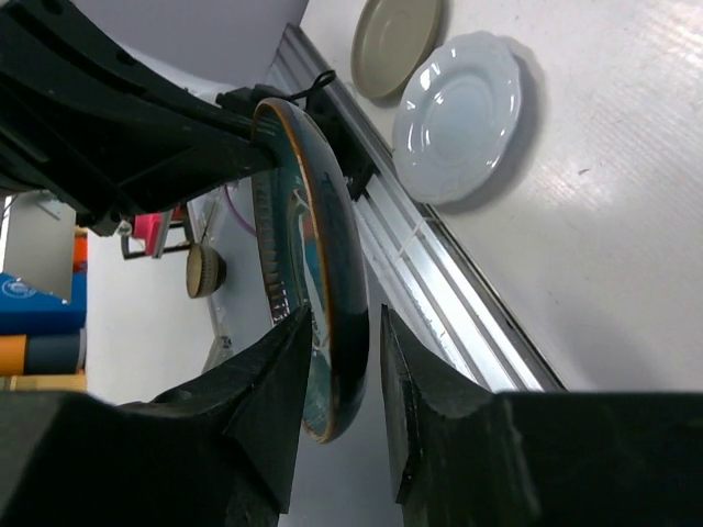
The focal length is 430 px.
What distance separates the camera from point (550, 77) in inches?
12.64

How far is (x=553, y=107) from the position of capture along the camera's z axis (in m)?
0.319

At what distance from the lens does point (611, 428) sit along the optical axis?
32mm

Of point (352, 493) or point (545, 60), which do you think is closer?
point (545, 60)

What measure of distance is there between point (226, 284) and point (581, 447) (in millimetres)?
920

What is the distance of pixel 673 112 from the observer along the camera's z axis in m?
0.254

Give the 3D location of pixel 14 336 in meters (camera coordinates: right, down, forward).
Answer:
(-2.199, 0.477, 2.719)

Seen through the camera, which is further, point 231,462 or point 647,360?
point 647,360

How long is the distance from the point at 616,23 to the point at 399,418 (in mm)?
320

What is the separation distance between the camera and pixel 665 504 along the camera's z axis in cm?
2.8

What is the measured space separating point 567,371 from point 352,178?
317 mm

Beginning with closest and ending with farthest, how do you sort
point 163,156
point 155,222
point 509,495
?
point 509,495, point 163,156, point 155,222

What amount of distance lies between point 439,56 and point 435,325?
249 millimetres

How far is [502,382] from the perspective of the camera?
33.6 centimetres

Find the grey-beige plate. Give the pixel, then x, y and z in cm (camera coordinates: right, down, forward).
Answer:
(395, 38), at (4.0, -24.6, 47.4)

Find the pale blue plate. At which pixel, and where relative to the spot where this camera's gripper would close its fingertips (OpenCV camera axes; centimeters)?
(461,115), offset (9.7, -15.1, 24.0)

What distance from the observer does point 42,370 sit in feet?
8.997

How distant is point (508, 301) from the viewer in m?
0.340

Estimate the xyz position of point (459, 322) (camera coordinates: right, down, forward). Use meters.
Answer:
(0.087, 0.053, 0.376)
